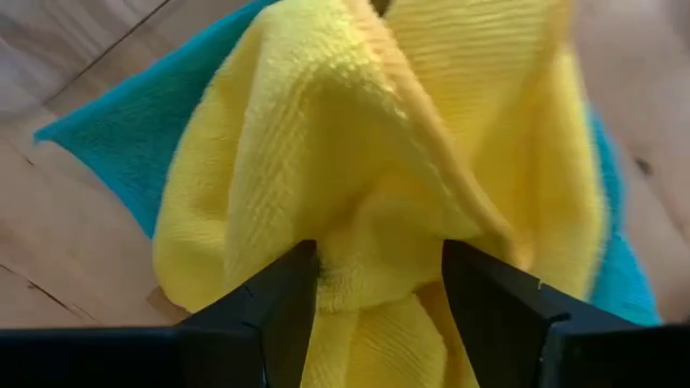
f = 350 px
In this picture, how far from the camera is the teal towel near column 119, row 140? Answer: Approximately 13.3 centimeters.
How much larger is the depth of the surface at column 58, row 250 than that of the yellow towel near column 367, row 184? Answer: Approximately 4.1 centimeters.
For this image, determine the depth of the surface at column 464, row 80. Answer: Approximately 9.9 centimeters.
Pick the nearer of the surface at column 67, row 178 and the surface at column 581, row 172. Answer: The surface at column 581, row 172.
I'd like to know the distance between the teal towel near column 119, row 140 and the yellow towel near column 367, row 184. Answer: Approximately 9.9 centimeters.
I want to know how far the surface at column 306, row 329 is from the camera. Answer: Approximately 9.0 centimeters.
